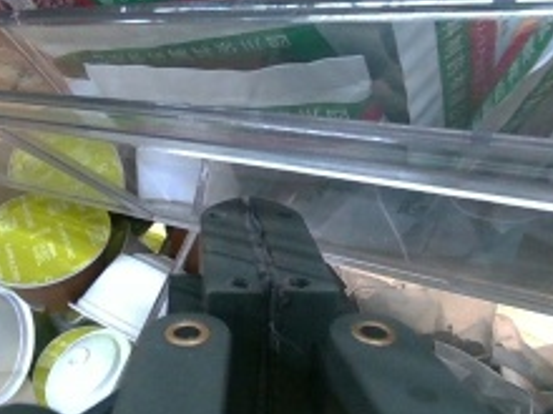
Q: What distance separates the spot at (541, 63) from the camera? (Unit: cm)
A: That's 8.9 cm.
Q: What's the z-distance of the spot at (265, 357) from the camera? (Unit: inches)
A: 3.2 in, roughly.
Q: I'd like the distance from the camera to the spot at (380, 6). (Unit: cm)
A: Roughly 7.2 cm.
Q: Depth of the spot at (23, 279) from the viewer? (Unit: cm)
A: It's 19.3 cm away.
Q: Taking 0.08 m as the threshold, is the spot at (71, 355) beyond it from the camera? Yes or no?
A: Yes.
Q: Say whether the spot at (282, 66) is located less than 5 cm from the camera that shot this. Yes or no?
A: No.
